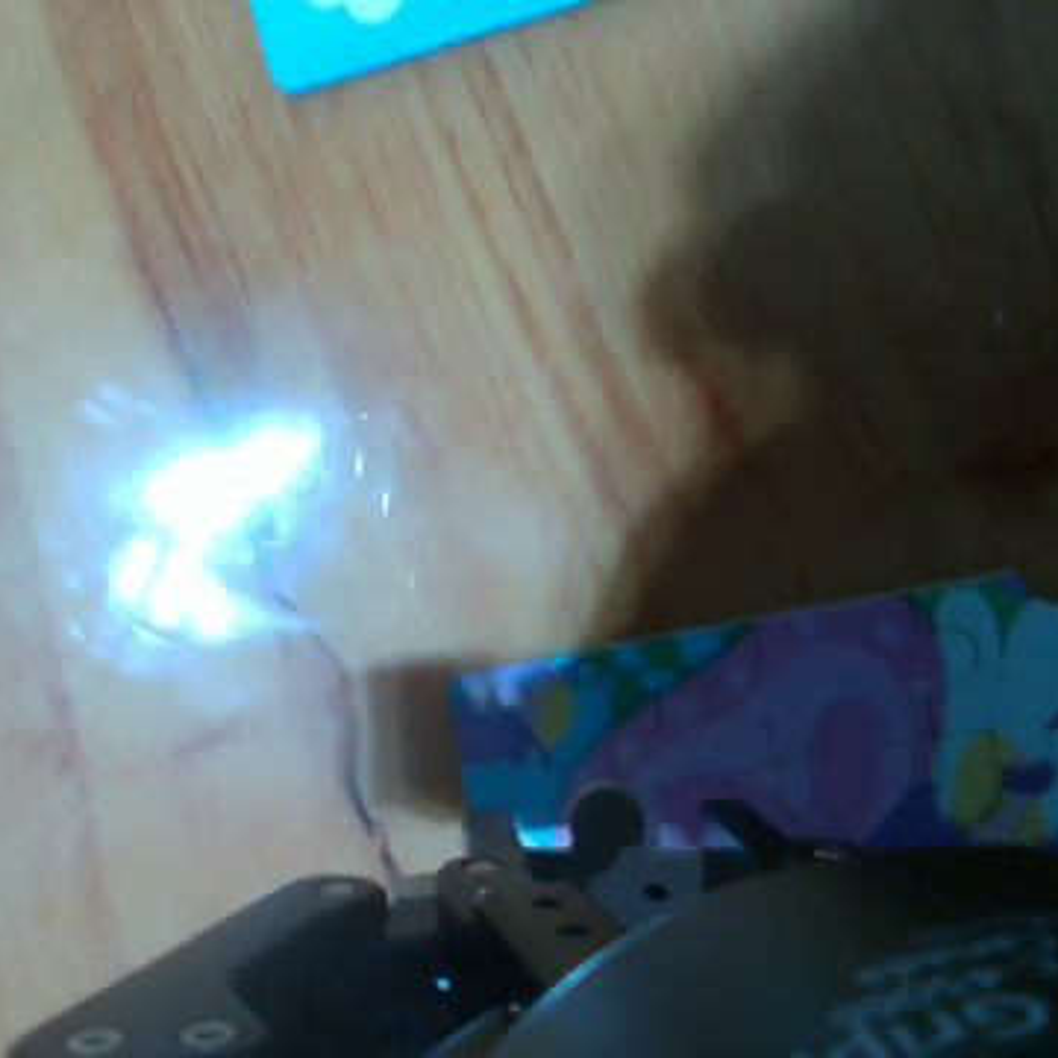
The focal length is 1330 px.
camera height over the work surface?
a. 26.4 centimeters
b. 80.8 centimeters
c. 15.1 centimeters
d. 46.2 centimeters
a. 26.4 centimeters
